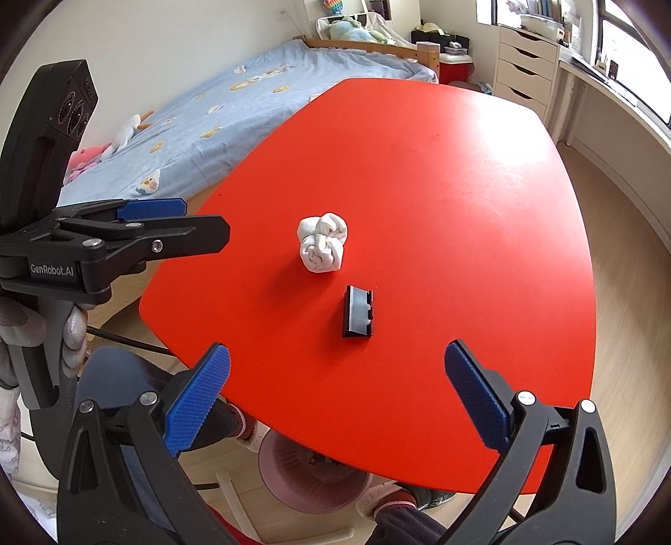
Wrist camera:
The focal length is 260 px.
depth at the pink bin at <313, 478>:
46.0 cm.
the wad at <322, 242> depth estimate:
21.9 cm.
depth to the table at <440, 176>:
29.4 cm.
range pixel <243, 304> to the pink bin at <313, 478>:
50.3 cm.
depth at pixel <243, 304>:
24.1 cm.
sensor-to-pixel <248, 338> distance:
22.1 cm.
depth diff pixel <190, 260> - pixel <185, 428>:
22.0 cm.
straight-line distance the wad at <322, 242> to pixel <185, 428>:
17.7 cm.
